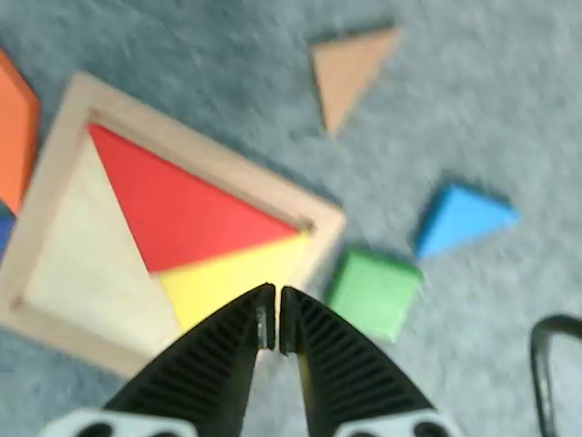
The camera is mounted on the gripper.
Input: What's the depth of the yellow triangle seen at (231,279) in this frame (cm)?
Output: Approximately 18.1 centimetres.
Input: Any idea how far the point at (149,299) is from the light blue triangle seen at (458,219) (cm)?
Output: Around 14.2 centimetres.
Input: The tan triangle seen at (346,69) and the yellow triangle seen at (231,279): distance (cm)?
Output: My estimate is 9.9 centimetres.
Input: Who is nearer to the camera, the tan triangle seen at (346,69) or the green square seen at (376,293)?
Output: Should be the tan triangle.
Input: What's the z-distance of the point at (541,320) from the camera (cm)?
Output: Roughly 19.8 centimetres from the viewpoint.
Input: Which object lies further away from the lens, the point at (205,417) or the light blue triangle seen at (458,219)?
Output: The light blue triangle seen at (458,219) is more distant.
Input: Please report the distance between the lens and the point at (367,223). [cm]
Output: The point at (367,223) sits about 18.3 centimetres away.
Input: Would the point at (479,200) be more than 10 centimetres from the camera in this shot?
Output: yep
